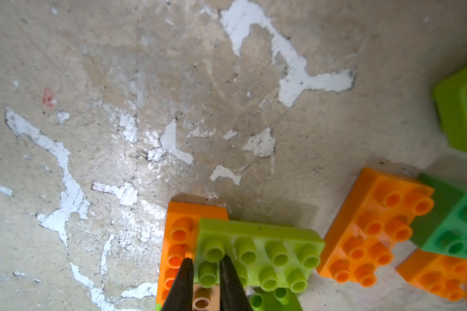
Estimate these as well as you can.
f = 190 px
- From the jaws, how far left or right is the loose orange brick located at <374, 228>?
1) 8.6 cm to the right 2) 8.6 cm to the left
- 1) 8.6 cm to the right
- Is the brown brick located at <200, 304> at a distance of less than 1 cm from the tips of the gripper fingers?
1) Yes 2) No
- 2) No
- Is the loose orange brick located at <374, 228> higher or lower than the gripper's aim point in the wrist camera, and by what distance?
- 1.4 cm up
- From the fingertips, how far forward (along the gripper axis) is the loose orange brick located at <374, 228>?
- 1.1 cm
